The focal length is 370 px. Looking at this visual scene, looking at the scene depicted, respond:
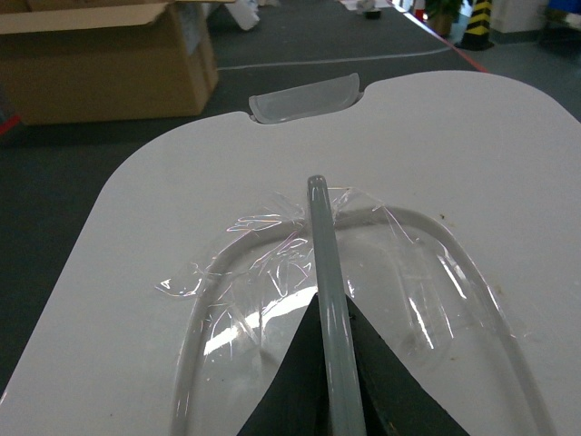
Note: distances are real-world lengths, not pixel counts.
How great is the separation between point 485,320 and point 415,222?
44mm

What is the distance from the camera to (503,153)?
164mm

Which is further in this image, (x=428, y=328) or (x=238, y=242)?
(x=238, y=242)

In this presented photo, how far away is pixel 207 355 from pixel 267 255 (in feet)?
0.136

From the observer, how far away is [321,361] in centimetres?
7.0

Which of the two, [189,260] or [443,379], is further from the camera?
[189,260]

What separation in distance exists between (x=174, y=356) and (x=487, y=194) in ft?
0.435

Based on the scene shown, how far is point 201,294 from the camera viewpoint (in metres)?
0.131

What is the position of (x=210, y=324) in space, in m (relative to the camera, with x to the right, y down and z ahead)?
(-0.029, 0.033, 0.123)

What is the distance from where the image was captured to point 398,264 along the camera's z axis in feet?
0.425

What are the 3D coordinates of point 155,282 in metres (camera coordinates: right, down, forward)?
(-0.053, 0.021, 0.137)

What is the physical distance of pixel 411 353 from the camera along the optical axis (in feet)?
0.360

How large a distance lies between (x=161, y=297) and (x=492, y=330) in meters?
0.111

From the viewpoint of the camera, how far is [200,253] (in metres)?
0.145

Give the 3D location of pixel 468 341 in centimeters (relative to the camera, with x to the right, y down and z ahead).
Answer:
(5.2, 3.5, 11.0)

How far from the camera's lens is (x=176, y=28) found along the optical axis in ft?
2.597

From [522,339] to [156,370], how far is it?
112 millimetres

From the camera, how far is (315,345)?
7.3cm

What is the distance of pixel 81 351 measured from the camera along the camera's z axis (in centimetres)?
12.2

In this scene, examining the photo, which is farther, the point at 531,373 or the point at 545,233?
the point at 545,233
